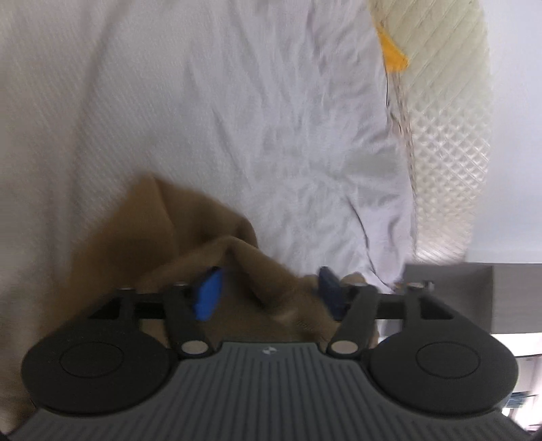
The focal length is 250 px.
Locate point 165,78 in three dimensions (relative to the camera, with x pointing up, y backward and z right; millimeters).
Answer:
(124, -197, -99)

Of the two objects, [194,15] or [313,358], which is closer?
[313,358]

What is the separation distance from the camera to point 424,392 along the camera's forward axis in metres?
0.04

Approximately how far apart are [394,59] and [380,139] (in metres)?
0.30

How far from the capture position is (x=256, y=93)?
32.1 centimetres

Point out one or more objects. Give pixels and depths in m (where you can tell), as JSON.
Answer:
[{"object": "brown garment", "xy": [190, 234]}, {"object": "bed sheet", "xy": [237, 102], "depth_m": 0.288}]

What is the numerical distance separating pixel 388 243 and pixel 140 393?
0.93 meters

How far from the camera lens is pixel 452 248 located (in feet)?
4.06

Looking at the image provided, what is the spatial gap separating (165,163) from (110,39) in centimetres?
12.7

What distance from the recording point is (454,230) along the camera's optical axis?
1.13m

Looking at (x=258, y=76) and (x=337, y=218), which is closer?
(x=258, y=76)

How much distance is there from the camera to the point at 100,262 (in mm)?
136

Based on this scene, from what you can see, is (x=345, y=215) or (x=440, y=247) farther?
(x=440, y=247)

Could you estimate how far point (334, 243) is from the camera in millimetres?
559

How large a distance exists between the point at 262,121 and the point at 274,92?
63mm

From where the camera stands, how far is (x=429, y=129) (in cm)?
79.8

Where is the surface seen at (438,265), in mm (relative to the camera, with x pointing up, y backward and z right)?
(-356, -1433, 1130)

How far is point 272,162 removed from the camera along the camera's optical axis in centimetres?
35.8
